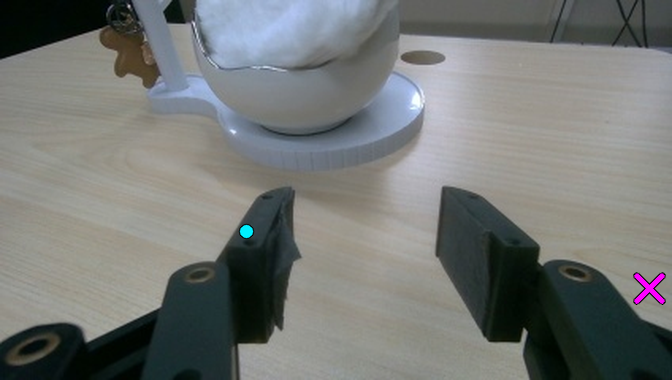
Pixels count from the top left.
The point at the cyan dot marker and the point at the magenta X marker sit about 178 mm from each other.
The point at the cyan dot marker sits 76 mm from the camera.
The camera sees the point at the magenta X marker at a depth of 151 mm.
